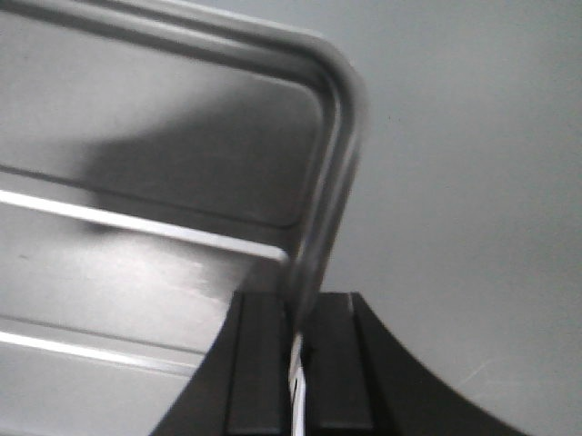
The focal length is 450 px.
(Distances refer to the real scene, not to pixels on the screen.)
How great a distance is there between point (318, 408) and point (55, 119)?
0.324 feet

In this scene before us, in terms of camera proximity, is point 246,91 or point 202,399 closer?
point 202,399

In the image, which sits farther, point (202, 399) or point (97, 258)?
point (97, 258)

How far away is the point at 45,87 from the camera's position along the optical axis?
0.119 m

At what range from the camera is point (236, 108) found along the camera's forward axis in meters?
0.121

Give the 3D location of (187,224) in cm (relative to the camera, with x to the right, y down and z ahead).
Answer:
(-2.9, 0.7, 12.9)

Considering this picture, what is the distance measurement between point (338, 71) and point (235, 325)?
66 millimetres

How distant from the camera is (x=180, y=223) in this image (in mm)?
129

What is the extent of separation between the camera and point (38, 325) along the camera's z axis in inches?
5.53

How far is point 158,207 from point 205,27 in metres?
0.050

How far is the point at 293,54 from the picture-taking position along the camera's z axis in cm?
11.4

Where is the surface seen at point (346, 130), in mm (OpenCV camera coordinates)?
(15, -19, 117)

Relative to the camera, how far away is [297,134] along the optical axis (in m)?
0.122

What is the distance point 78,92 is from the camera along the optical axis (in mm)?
119

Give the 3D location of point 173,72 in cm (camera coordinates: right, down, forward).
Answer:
(-3.1, -3.4, 11.9)

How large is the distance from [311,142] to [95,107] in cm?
5.8

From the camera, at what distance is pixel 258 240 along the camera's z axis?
0.130 meters

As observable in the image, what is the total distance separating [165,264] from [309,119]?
0.197ft

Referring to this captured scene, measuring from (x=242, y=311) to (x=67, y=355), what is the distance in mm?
77

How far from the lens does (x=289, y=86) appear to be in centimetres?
11.9
